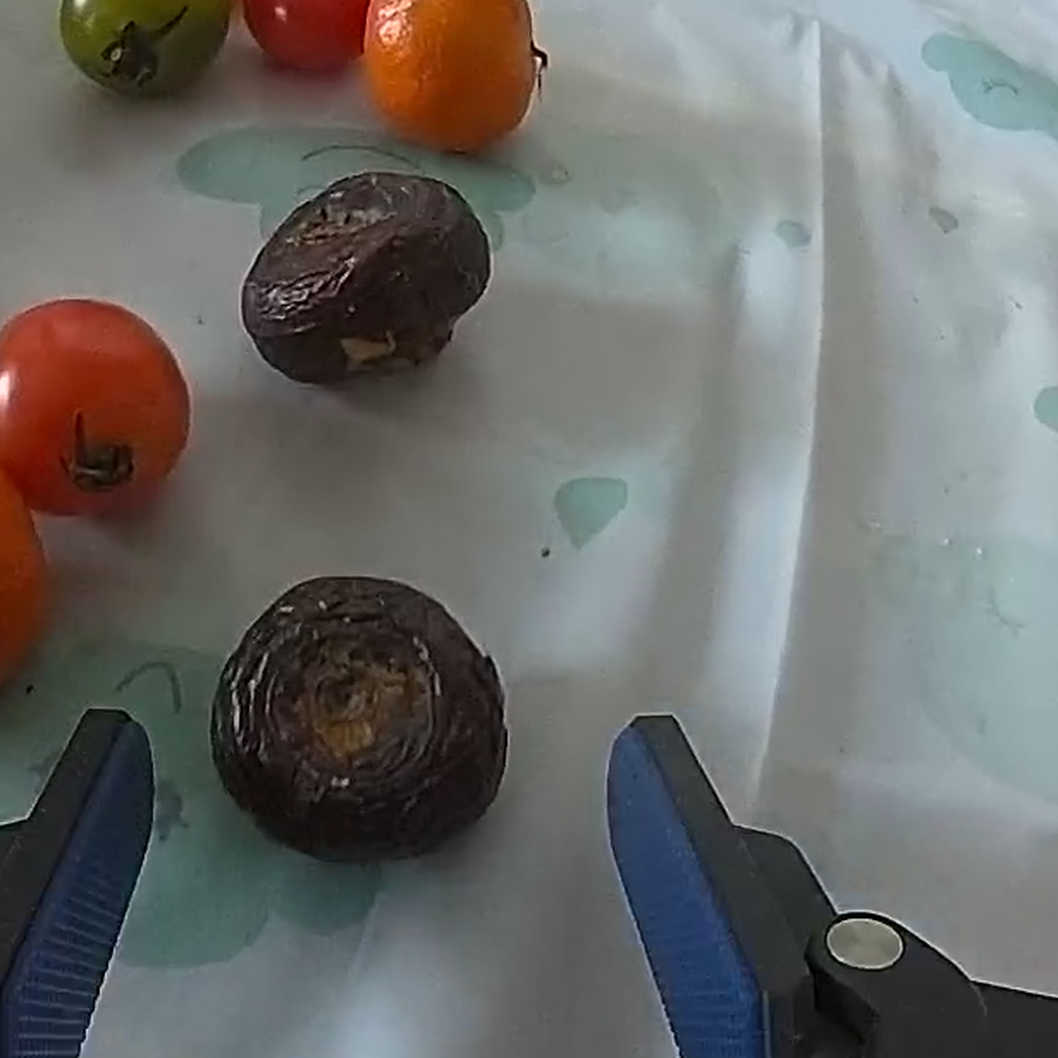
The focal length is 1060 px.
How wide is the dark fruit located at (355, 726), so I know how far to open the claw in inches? 1.4
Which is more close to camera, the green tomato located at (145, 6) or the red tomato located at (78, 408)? red tomato
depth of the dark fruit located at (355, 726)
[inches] 4.7
